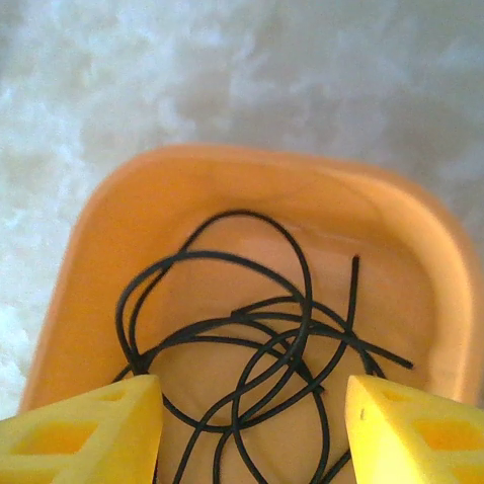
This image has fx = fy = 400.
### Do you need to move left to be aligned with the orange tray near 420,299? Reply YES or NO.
NO

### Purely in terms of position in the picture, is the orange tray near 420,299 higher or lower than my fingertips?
higher

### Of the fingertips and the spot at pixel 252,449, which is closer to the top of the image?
the fingertips

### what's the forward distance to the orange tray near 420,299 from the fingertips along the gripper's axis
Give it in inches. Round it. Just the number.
3

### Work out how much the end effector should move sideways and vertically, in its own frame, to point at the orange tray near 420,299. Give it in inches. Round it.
3 to the right, then 1 down

